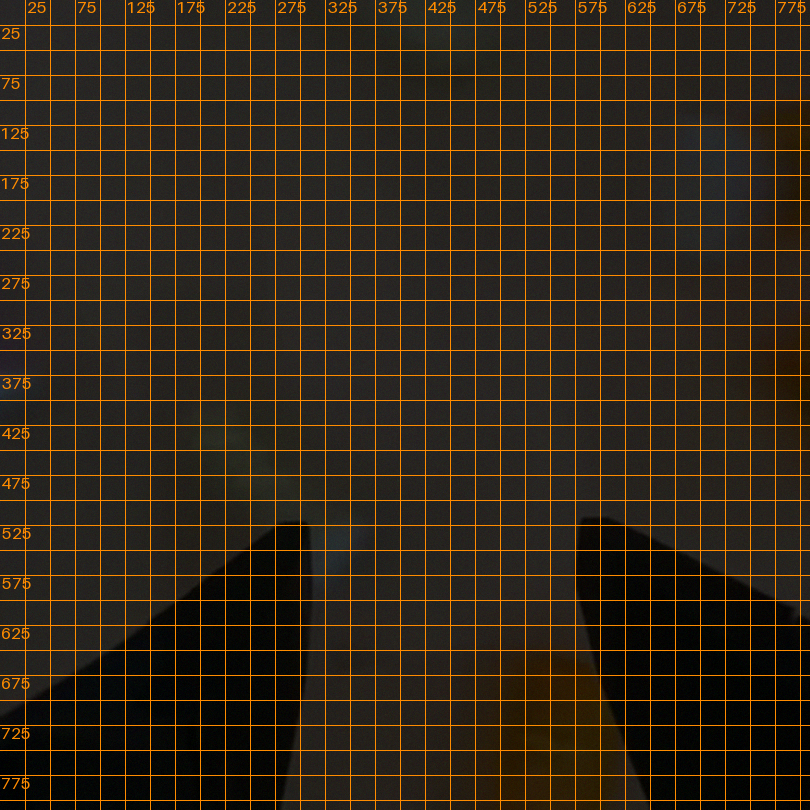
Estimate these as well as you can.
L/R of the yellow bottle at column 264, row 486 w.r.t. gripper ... left
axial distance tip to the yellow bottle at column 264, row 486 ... 13.7 cm
